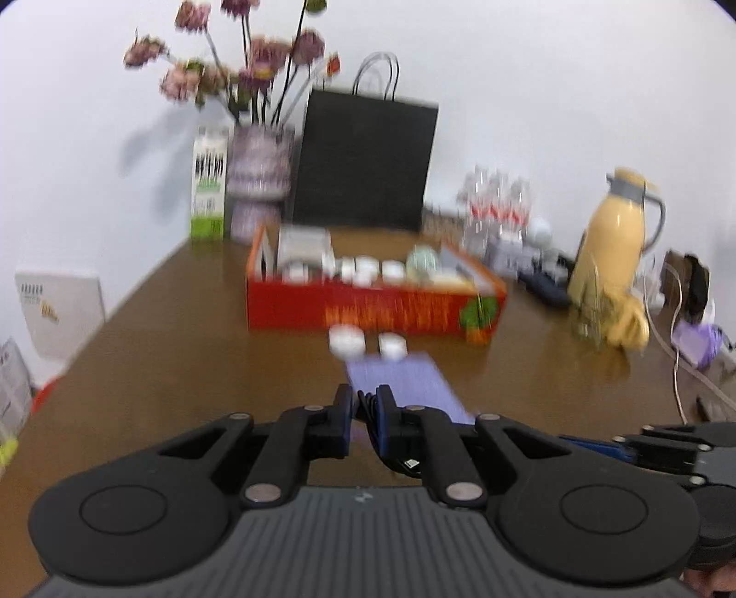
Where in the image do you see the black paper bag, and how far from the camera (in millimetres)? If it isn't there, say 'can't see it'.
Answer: [364, 161], 604 mm
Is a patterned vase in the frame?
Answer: Yes
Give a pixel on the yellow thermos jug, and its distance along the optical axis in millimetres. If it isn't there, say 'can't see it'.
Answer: [612, 230], 533 mm
